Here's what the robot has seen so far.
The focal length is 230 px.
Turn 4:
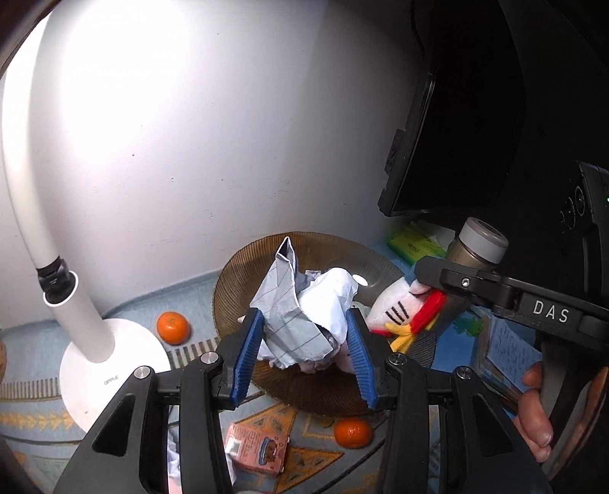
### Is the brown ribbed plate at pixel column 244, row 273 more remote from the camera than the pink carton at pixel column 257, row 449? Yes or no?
yes

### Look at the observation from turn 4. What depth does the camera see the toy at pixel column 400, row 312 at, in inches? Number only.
6.0

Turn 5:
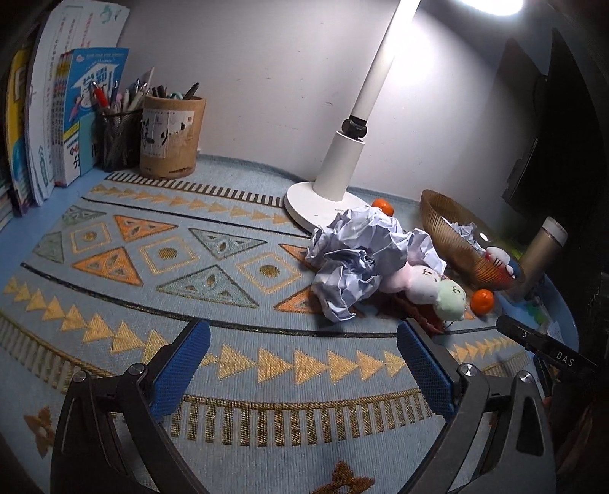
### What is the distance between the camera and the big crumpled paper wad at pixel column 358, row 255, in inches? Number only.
7.5

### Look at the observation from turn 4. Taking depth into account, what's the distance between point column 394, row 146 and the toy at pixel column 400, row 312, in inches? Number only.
8.9

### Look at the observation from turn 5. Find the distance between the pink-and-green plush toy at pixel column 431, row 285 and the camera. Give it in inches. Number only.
7.8

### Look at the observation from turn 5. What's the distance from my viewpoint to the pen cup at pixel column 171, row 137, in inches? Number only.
10.0

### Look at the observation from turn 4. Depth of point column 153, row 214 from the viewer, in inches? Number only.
8.4

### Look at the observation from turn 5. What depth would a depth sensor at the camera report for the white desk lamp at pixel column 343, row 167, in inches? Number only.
12.6

